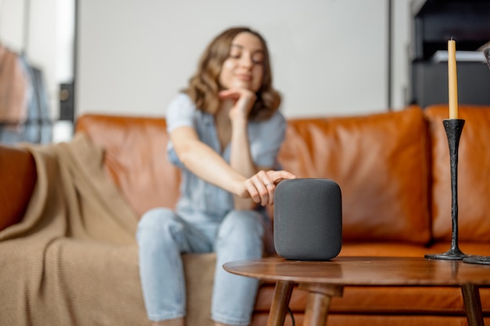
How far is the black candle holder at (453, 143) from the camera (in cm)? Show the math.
Opposite edges: (446, 119), (445, 260)
Actual span ≈ 22.8 cm
Apparent span = √((446 − 445)² + (260 − 119)²) = 141 px
Focal length ≈ 620 px
Distance from the camera = focal length × actual span / apparent span = 620 × 22.8 / 141 = 100.3 cm
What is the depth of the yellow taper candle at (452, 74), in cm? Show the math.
Opposite edges: (451, 39), (453, 119)
Actual span ≈ 13.1 cm
Apparent span = √((453 − 451)² + (119 − 39)²) = 80 px
Distance from the camera = focal length × actual span / apparent span = 620 × 13.1 / 80 = 101.5 cm
